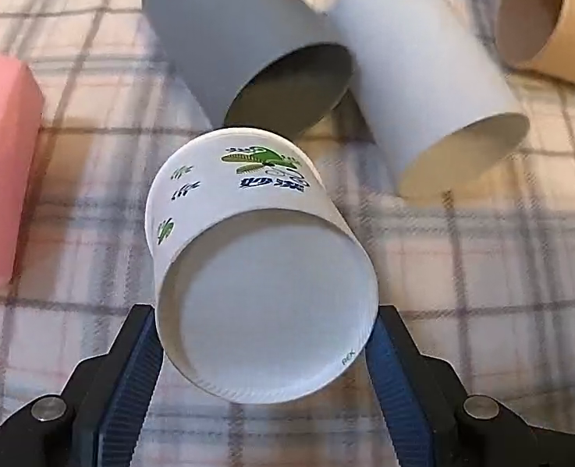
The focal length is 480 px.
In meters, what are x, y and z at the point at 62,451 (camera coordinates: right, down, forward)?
(-0.038, 0.038, 0.070)

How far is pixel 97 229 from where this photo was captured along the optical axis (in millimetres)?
205

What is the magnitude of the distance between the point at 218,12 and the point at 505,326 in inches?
7.55

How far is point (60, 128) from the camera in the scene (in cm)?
22.2

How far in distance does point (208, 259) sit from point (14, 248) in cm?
12.5

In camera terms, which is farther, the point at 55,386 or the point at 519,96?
the point at 519,96

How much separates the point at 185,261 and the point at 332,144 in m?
0.153

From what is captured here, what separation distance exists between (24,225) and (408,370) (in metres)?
0.186

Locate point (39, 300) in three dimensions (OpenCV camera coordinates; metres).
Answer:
(-0.108, 0.031, 0.189)

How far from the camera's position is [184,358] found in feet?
0.343

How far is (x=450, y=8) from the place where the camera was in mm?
202

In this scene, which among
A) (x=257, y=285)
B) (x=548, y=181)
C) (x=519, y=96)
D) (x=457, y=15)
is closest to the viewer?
(x=257, y=285)

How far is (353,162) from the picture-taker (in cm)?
23.4

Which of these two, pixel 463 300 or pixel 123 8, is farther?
pixel 123 8

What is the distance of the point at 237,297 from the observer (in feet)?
0.329

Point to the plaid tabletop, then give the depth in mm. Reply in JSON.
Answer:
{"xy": [513, 284], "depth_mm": 219}

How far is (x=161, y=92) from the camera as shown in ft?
0.777

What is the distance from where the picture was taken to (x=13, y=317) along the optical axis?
18.4 cm
